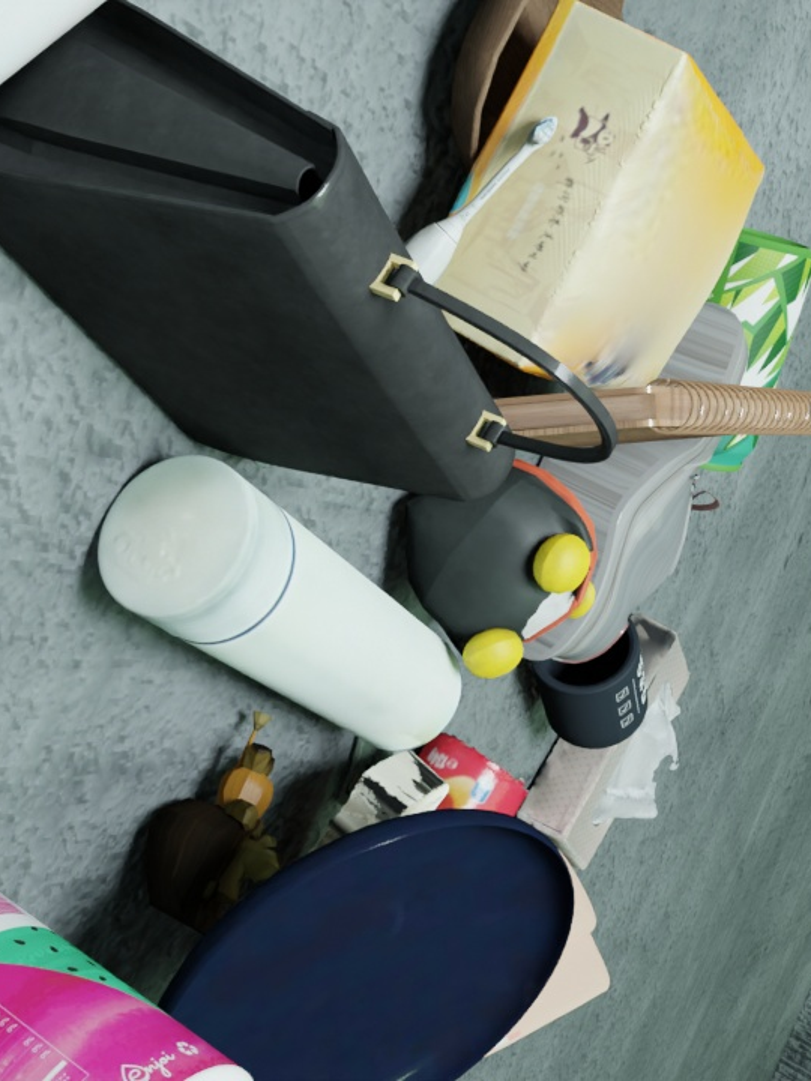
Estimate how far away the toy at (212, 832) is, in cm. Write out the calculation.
Edge pixels: (260, 711), (200, 932)
Real size parallel to the image plane: about 10.4 cm
Size in pixels = sqrt((260 - 200)^2 + (932 - 711)^2) = 229 px
Focal length: about 1380 px
Depth = focal length * real size / size in pixels = 1380 * 10.4 / 229 = 62.7 cm
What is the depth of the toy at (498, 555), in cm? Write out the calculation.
Edge pixels: (405, 555), (595, 555)
Real size parallel to the image plane: about 9.9 cm
Size in pixels = 595 - 405 = 190 px
Depth = focal length * real size / size in pixels = 1380 * 9.9 / 190 = 71.9 cm
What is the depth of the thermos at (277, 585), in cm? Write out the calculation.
Edge pixels: (113, 500), (460, 701)
Real size parallel to the image plane: about 17.7 cm
Size in pixels = sqrt((460 - 113)^2 + (701 - 500)^2) = 401 px
Depth = focal length * real size / size in pixels = 1380 * 17.7 / 401 = 60.9 cm
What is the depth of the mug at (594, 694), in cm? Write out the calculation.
Edge pixels: (538, 698), (642, 659)
Real size parallel to the image plane: about 7.5 cm
Size in pixels = sqrt((642 - 538)^2 + (698 - 659)^2) = 111 px
Depth = focal length * real size / size in pixels = 1380 * 7.5 / 111 = 93.2 cm
